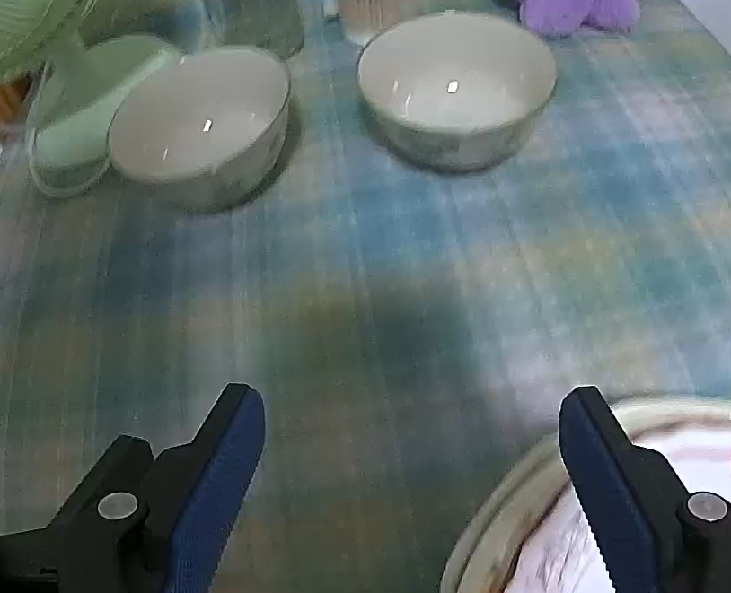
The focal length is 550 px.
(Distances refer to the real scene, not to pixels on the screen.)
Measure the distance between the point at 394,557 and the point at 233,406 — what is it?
175 millimetres

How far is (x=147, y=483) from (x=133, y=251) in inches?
12.08

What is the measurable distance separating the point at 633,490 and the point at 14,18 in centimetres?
38.6

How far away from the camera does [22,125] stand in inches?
18.26

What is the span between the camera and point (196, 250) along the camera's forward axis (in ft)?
1.16

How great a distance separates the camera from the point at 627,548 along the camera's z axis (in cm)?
7.5

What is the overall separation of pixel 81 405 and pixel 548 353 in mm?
276

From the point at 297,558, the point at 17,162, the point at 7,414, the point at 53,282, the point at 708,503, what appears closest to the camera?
the point at 708,503

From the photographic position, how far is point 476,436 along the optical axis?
0.885 feet

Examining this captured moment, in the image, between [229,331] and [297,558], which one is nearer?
[297,558]

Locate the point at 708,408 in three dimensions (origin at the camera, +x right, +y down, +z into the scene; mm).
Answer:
(156, 55, 215)

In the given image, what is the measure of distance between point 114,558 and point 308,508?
0.21 meters

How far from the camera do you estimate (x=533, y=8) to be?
1.339ft

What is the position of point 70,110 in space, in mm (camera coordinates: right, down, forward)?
(-266, -158, 422)

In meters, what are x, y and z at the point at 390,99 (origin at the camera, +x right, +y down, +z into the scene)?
(0.015, -0.124, 0.334)

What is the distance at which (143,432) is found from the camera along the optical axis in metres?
0.29

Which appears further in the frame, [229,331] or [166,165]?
[166,165]

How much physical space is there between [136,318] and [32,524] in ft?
0.49

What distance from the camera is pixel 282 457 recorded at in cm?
27.8

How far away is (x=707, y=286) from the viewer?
0.29 metres

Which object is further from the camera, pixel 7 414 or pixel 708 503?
pixel 7 414

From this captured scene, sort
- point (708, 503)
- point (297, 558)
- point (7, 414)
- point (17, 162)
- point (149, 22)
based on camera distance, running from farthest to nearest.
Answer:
point (149, 22)
point (17, 162)
point (7, 414)
point (297, 558)
point (708, 503)

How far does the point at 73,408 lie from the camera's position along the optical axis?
1.001 feet
